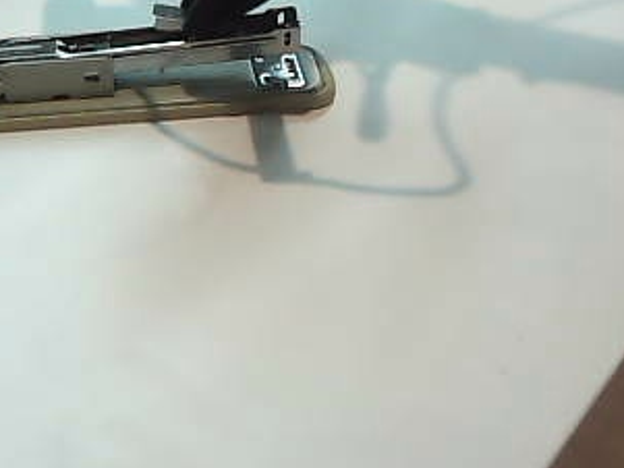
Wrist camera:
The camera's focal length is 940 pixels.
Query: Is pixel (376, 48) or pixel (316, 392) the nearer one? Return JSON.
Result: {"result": "pixel (316, 392)"}
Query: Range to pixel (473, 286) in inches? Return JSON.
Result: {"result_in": 15}
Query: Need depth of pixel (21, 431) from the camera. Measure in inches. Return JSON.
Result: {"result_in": 12}
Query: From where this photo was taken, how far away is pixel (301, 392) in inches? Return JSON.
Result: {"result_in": 13}
